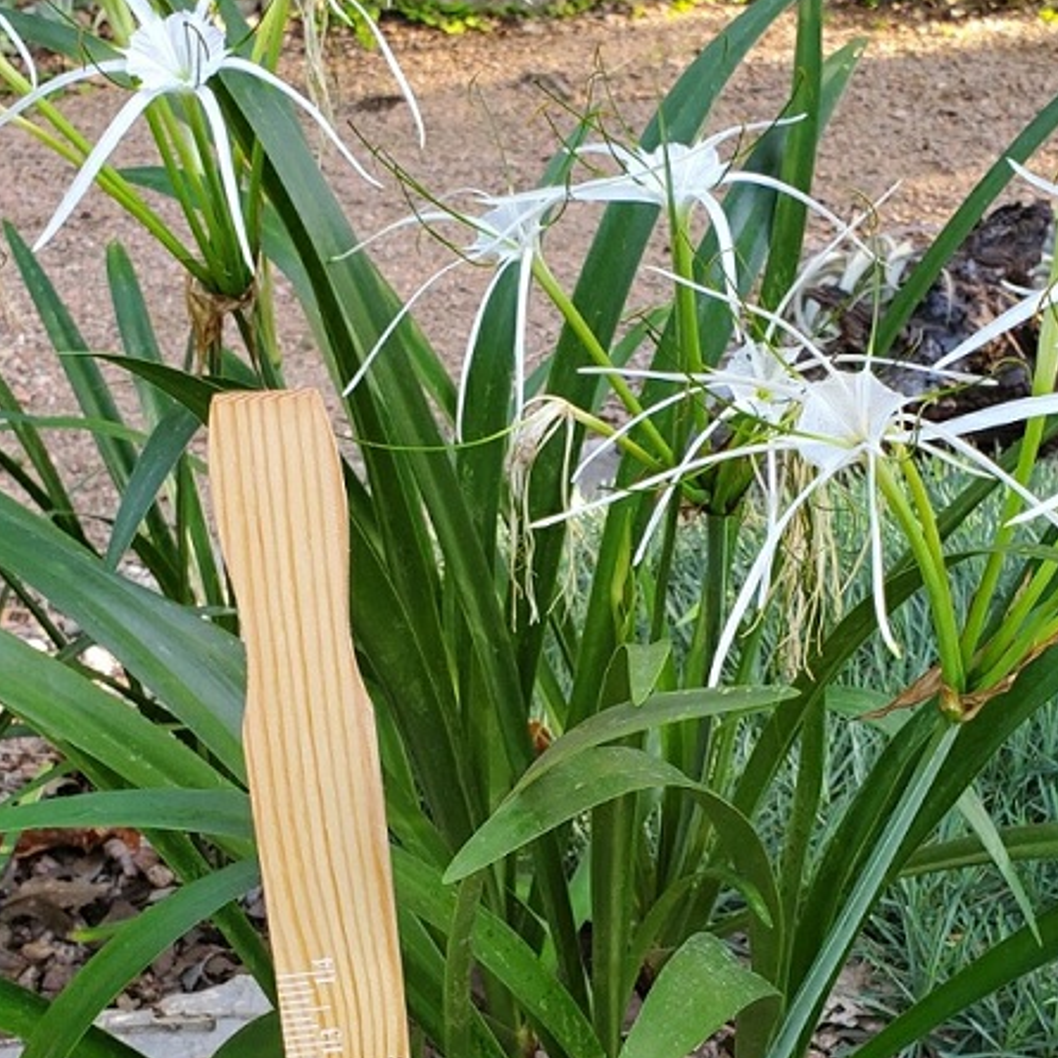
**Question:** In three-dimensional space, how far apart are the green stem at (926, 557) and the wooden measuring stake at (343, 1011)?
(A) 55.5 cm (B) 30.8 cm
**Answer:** (B)

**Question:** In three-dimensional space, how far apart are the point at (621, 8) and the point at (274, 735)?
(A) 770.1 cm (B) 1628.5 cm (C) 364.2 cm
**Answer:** (C)

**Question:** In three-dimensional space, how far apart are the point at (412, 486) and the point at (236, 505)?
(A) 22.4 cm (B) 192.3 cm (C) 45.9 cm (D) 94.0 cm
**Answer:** (C)

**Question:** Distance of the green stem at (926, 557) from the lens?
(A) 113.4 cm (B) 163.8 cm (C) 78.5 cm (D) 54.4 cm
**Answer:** (A)

